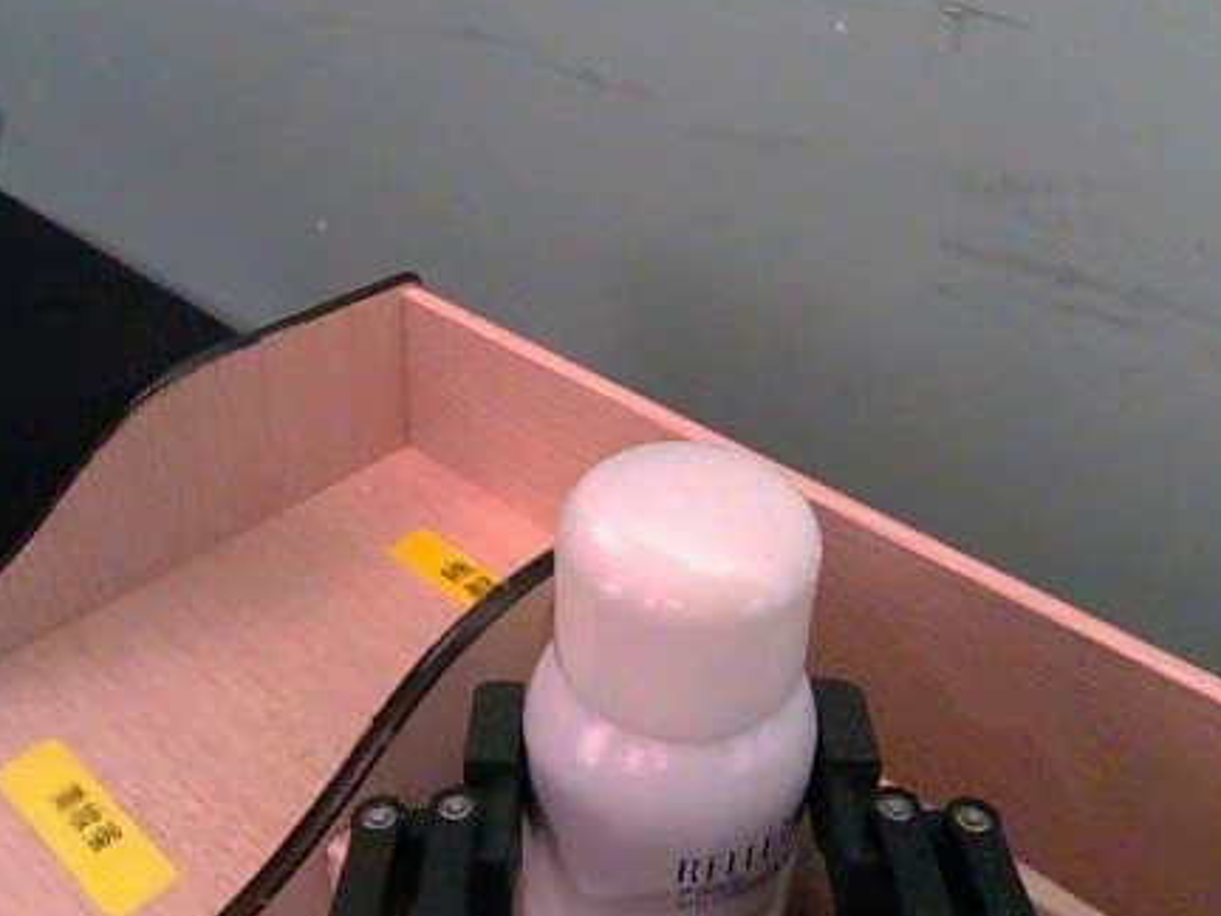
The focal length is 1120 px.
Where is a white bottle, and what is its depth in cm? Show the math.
Location: (668, 733)
Edge pixels: (527, 702), (812, 711)
Span in pixels = √((812 - 527)² + (711 - 702)²) = 285 px
Physical span ≈ 3.8 cm
Distance = focal length · physical span / span in pixels = 1120 · 3.8 / 285 = 14.9 cm
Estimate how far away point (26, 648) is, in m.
0.262
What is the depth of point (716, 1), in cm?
32.2
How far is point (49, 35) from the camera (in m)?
0.588
